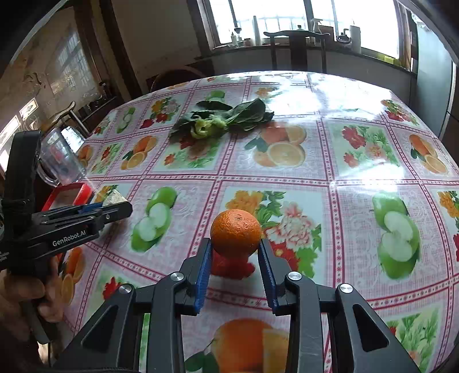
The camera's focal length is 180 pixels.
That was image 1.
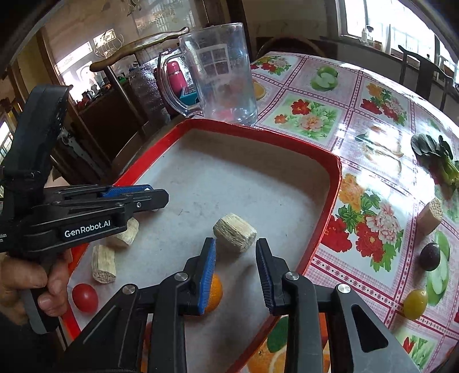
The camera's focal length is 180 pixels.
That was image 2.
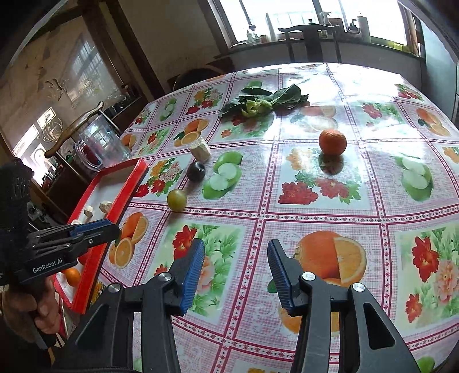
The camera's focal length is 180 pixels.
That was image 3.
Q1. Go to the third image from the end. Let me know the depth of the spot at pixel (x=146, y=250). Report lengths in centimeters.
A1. I'd say 15.8 cm.

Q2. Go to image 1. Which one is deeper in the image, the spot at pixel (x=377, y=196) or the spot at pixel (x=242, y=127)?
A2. The spot at pixel (x=242, y=127) sits farther back.

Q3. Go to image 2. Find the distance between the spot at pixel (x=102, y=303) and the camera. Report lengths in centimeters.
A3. The camera is 12.1 cm from the spot at pixel (x=102, y=303).

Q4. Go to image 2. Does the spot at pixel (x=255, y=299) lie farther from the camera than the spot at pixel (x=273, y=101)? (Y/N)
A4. N

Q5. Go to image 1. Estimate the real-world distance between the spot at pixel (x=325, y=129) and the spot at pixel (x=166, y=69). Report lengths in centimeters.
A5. That's roughly 175.9 cm.

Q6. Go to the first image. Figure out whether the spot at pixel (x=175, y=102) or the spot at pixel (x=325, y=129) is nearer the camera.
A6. That would be the spot at pixel (x=325, y=129).

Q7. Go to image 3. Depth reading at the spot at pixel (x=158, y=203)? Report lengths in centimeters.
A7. 23.9 cm.

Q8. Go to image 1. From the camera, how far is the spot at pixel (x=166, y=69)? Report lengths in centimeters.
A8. The depth is 128.2 cm.

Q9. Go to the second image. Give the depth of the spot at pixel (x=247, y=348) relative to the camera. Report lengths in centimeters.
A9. It's about 8.9 cm away.

